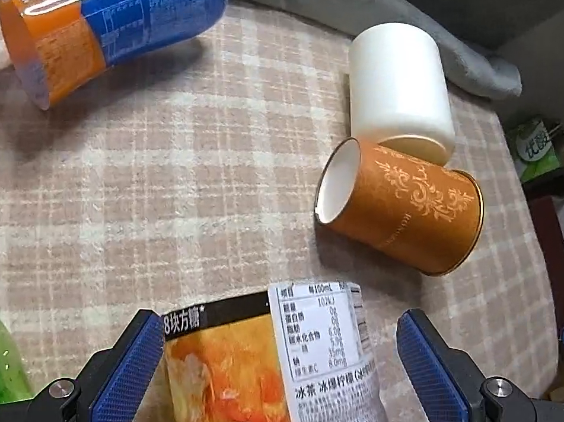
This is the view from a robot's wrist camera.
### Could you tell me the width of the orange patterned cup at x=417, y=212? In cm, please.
It measures about 5.6 centimetres.

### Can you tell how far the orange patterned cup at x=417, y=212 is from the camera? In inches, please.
Somewhere near 7.3 inches.

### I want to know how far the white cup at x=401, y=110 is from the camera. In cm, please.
Depth: 20.2 centimetres.

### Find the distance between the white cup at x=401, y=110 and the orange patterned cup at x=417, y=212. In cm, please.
Around 6.3 centimetres, point to point.

